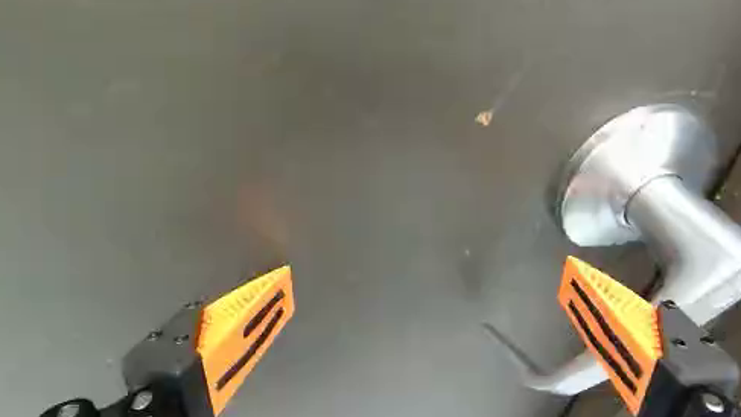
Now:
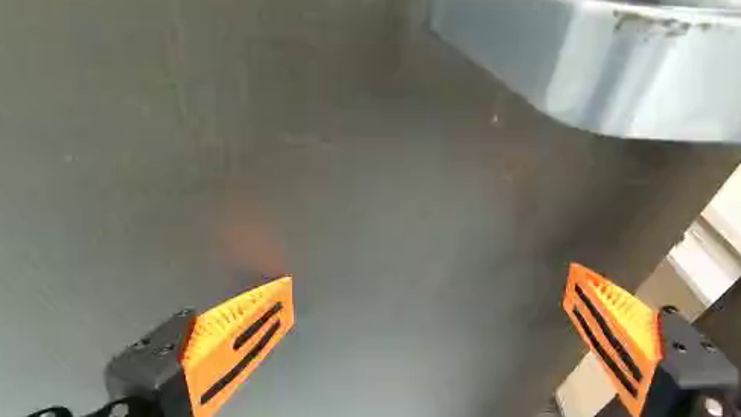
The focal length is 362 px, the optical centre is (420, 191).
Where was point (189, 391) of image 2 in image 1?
moved
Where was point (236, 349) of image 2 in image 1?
moved
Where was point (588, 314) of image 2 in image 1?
on the gripper
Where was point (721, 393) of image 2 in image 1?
on the gripper
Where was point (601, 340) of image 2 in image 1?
on the gripper
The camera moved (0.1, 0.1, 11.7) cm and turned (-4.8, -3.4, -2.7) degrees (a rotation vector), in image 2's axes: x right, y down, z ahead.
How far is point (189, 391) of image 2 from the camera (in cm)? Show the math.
Match in image 1: it moved, so can't triangulate
Estimated depth ≈ 11.1 cm
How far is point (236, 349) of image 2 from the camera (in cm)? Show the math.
Match in image 1: it moved, so can't triangulate
Estimated depth ≈ 13.8 cm
